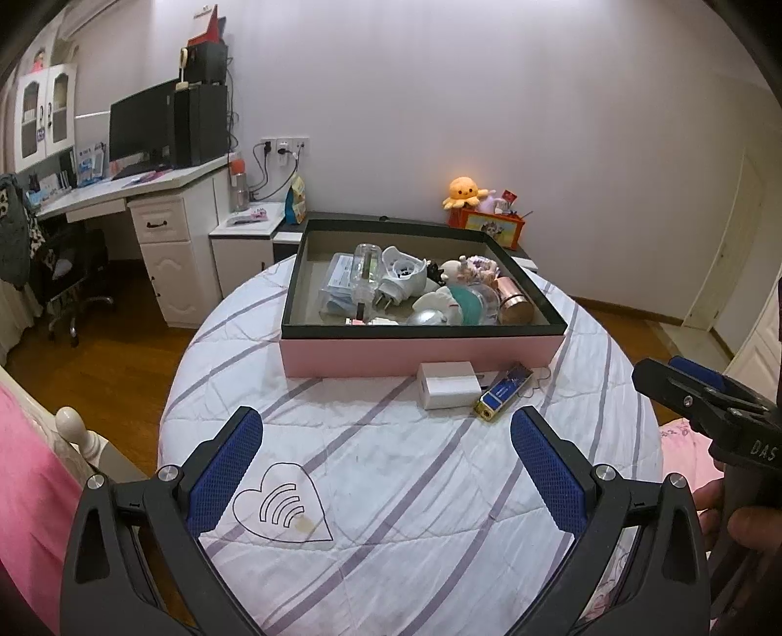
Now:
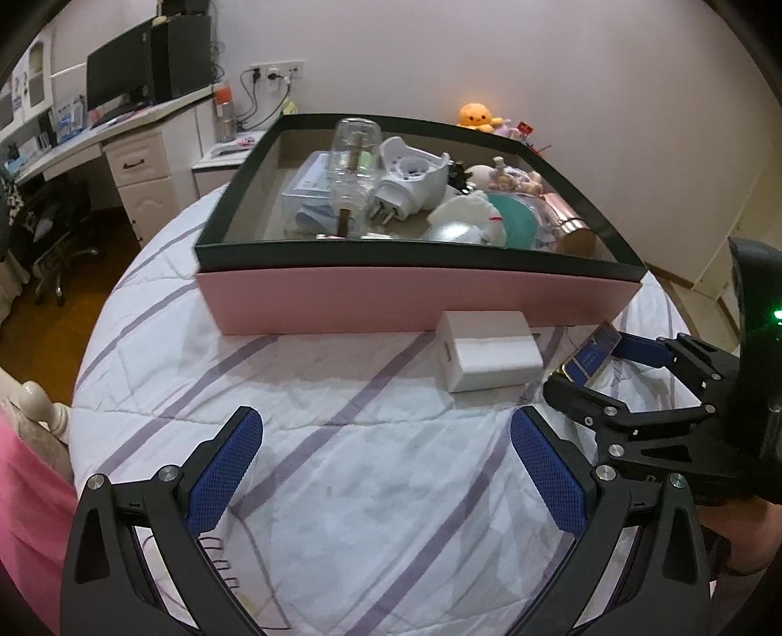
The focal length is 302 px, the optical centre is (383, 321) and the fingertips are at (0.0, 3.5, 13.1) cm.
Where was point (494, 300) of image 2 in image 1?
[452, 355]
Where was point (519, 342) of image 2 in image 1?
[467, 379]
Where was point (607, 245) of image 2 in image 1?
[542, 311]
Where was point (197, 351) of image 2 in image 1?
[271, 385]
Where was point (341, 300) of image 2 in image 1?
[361, 357]
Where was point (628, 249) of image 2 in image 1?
[556, 313]
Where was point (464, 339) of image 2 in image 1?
[432, 378]
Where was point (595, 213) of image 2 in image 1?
[534, 288]
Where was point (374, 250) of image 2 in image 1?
[380, 330]
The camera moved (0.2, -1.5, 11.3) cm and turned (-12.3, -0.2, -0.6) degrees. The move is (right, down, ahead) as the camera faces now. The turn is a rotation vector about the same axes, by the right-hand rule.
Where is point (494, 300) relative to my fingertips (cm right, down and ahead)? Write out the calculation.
Match in image 1: (452, 355)
Lens distortion: too large to triangulate
Estimated depth ≈ 15.0 cm
Right of the camera ≈ 5.8 cm
Down from the camera ≈ -1.1 cm
Offset = (right, down, depth) − fingertips = (5.8, -1.1, 15.0) − (0.0, 3.5, 13.1) = (5.8, -4.6, 1.9) cm
Is that point where the fingertips would close? no
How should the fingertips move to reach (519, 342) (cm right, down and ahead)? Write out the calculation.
Match in image 1: (467, 379)
Lens distortion: too large to triangulate
Estimated depth ≈ 14.5 cm
Right of the camera ≈ 7.0 cm
Down from the camera ≈ 1.1 cm
Offset = (right, down, depth) − fingertips = (7.0, 1.1, 14.5) − (0.0, 3.5, 13.1) = (7.0, -2.4, 1.4) cm
Is that point where the fingertips would close? no
